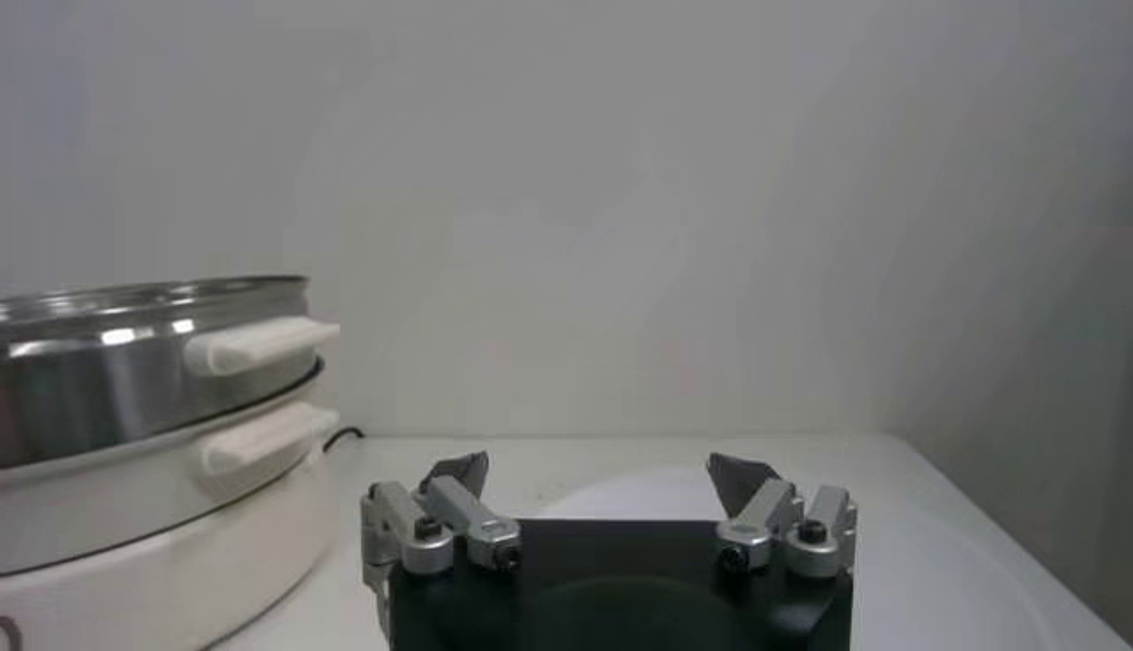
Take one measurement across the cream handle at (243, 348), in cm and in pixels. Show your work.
True size ~ 9.3 cm
Edge pixels: (185, 360), (339, 329)
Size in pixels = sqrt((339 - 185)**2 + (360 - 329)**2) = 157 px
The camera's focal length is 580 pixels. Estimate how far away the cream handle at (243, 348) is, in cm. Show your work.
Depth = focal length * true size / size in pixels = 580 * 9.3 / 157 = 34.4 cm
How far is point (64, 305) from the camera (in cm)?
49.8
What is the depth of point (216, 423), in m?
0.343
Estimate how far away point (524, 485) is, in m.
0.571
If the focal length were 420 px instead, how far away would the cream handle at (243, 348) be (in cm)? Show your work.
Depth = focal length * true size / size in pixels = 420 * 9.3 / 157 = 24.9 cm
